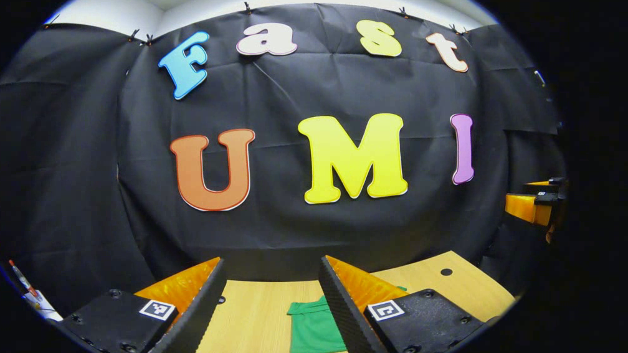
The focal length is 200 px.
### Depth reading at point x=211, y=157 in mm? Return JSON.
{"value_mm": 569}

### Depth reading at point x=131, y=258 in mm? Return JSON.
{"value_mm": 443}

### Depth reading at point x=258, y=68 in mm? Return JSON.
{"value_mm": 575}

